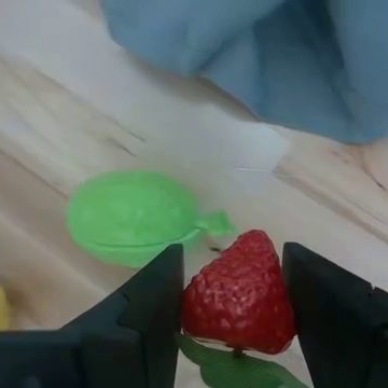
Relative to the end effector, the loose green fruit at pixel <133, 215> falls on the left.
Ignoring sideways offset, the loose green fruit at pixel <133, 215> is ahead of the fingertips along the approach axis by 4.8 cm.
